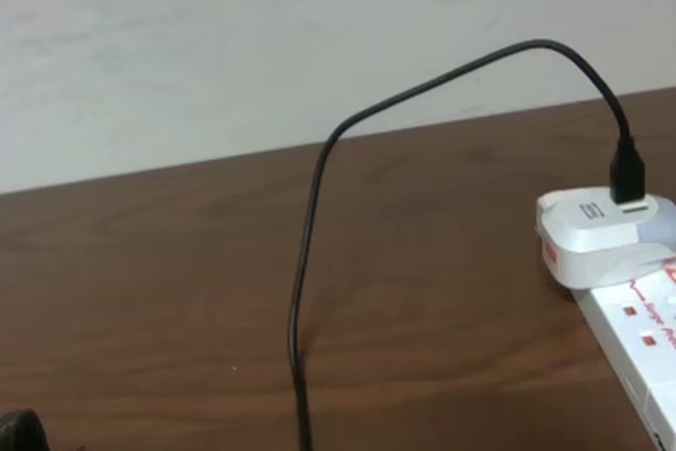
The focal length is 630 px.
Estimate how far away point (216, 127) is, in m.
0.62
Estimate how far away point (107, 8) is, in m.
0.56
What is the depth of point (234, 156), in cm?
62.3
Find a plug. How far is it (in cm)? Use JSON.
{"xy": [610, 242], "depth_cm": 32.2}
